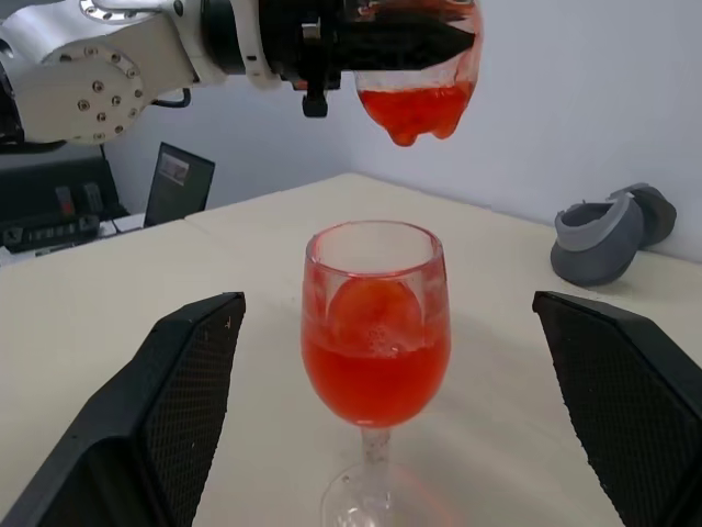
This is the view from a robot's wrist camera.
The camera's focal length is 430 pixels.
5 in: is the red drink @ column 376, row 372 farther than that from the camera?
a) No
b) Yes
b) Yes
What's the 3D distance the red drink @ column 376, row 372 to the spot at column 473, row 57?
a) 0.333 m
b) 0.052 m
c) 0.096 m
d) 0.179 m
d) 0.179 m
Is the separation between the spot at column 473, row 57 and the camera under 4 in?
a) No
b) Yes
a) No
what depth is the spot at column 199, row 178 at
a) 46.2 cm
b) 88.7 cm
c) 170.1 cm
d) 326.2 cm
b) 88.7 cm
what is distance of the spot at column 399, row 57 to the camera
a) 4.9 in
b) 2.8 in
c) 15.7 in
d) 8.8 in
d) 8.8 in
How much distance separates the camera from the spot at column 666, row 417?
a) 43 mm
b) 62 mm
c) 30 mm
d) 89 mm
b) 62 mm
